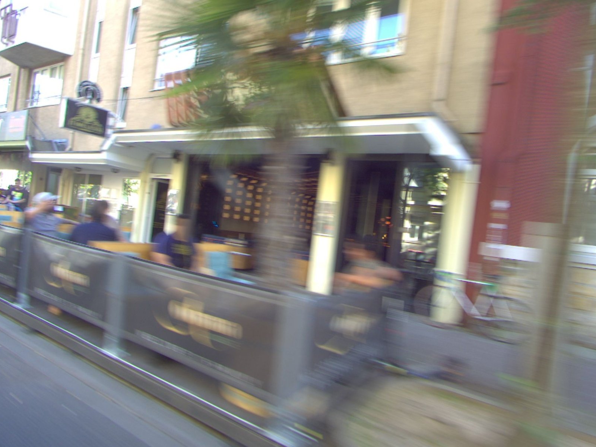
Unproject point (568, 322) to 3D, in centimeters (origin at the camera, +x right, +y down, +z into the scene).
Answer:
(169, 60, 220)

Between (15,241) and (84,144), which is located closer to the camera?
(15,241)

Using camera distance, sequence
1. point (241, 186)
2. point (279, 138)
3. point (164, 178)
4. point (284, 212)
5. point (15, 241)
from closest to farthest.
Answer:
point (279, 138), point (284, 212), point (15, 241), point (164, 178), point (241, 186)

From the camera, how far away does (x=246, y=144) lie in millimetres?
3615

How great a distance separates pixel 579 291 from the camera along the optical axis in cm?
223

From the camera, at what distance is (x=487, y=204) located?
601 cm

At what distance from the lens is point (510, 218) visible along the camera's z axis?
19.1 ft

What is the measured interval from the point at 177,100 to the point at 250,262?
7.67m

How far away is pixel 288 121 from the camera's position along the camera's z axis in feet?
9.71

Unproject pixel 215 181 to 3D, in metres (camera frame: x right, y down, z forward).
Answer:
(-2.87, -1.41, 13.10)

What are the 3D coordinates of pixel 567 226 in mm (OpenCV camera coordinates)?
(1684, 18, 2228)

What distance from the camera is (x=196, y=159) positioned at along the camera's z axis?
3.57 m

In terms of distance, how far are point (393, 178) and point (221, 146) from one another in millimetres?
5815

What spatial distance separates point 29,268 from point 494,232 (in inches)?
253

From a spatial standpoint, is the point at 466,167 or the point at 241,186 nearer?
the point at 466,167

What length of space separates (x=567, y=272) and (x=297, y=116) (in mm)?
1965

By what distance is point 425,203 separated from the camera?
26.1 meters

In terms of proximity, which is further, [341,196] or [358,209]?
[358,209]

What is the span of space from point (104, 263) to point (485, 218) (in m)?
5.55

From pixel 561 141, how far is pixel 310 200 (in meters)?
13.3

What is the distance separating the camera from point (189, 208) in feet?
34.2

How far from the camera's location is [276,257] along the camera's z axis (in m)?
2.88

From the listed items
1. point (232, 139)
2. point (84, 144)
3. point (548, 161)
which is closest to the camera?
point (232, 139)
